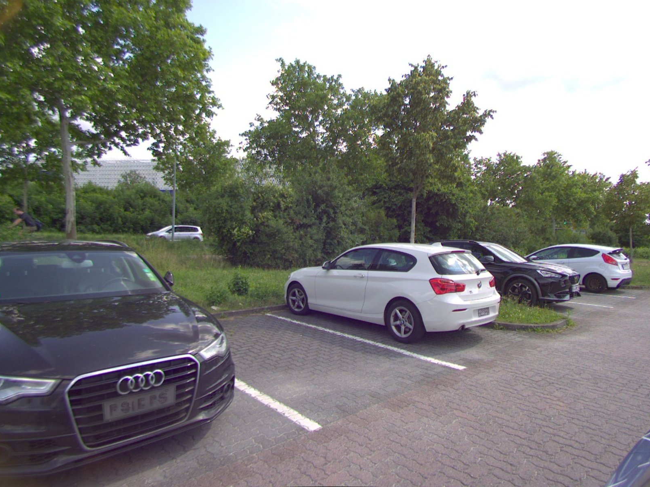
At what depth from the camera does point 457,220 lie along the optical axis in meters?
20.1

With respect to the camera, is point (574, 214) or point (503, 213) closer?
point (503, 213)

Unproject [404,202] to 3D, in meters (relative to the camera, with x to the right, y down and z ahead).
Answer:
(4.06, -2.02, 20.50)

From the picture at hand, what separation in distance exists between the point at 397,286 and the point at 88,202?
4661 centimetres

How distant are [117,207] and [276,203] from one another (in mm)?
37868

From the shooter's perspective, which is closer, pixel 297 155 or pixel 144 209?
pixel 297 155

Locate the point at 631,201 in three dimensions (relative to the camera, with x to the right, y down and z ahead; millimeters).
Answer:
(19584, -2617, 25439)

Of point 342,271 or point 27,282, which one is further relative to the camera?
point 342,271

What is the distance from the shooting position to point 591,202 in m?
56.2

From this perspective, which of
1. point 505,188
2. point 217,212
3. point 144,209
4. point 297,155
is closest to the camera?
point 217,212

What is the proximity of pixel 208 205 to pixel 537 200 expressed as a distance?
43642 millimetres

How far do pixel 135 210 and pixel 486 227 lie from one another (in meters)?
41.0

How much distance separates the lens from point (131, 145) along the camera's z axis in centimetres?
2289

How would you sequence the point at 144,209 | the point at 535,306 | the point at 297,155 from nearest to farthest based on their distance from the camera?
the point at 535,306, the point at 297,155, the point at 144,209

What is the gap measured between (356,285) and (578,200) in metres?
60.7

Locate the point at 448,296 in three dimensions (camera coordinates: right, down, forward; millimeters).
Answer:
(1706, 708, 5560)

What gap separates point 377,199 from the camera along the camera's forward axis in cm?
2138

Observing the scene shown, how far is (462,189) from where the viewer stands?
2091 cm

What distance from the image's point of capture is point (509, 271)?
9348 millimetres

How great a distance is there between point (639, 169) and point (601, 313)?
22.2 meters

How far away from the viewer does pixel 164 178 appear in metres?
40.0

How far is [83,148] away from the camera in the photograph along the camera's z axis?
68.7ft

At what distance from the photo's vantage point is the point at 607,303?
9962mm
